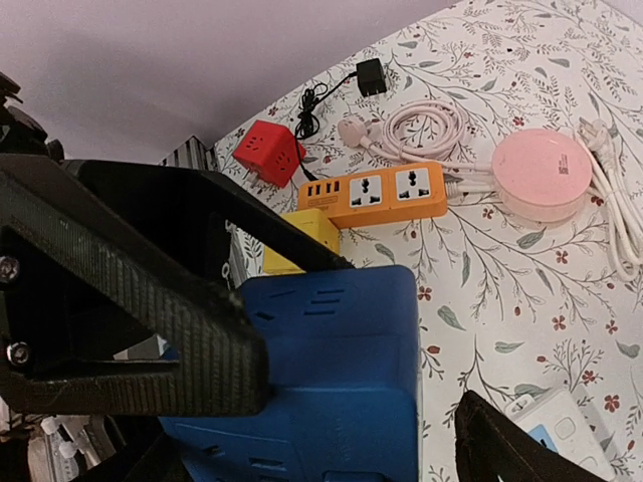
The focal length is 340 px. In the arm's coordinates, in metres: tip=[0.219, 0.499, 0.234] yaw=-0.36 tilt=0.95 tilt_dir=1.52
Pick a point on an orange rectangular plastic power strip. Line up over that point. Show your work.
Orange rectangular plastic power strip: at (403, 193)
Where the gripper would land: (327, 415)
Gap right in the picture ~ 0.007 m
Gap up in the picture ~ 0.189 m
Picture right, in the arm's axes = (cos(yaw), sin(yaw)) = (cos(-0.36), sin(-0.36)) = (0.936, -0.352)
Picture up, in the arm's axes = (-sin(yaw), cos(yaw)) = (0.352, 0.936)
Move = gap right * picture right + gap up * picture up = 0.007 * (0.936, -0.352) + 0.189 * (0.352, 0.936) = (0.073, 0.174) m
Goal = tip + move = (0.219, 0.499) + (0.073, 0.174) = (0.292, 0.673) m
Length of the move = sqrt(0.073**2 + 0.174**2) = 0.189 m
Lined up before the move (within 0.02 m)? 0.189 >= 0.02, so no
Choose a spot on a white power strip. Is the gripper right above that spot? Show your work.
White power strip: at (555, 422)
Where the gripper would land: (327, 415)
Gap right in the picture ~ 0.111 m
Gap up in the picture ~ -0.038 m
Picture right, in the arm's axes = (cos(yaw), sin(yaw)) = (cos(-0.36), sin(-0.36)) = (0.936, -0.352)
Picture up, in the arm's axes = (-sin(yaw), cos(yaw)) = (0.352, 0.936)
Move = gap right * picture right + gap up * picture up = 0.111 * (0.936, -0.352) + (-0.038) * (0.352, 0.936) = (0.091, -0.075) m
Goal = tip + move = (0.219, 0.499) + (0.091, -0.075) = (0.310, 0.424) m
Length of the move = sqrt(0.091**2 + (-0.075)**2) = 0.118 m
Lined up (within 0.02 m)? 0.118 >= 0.02, so no
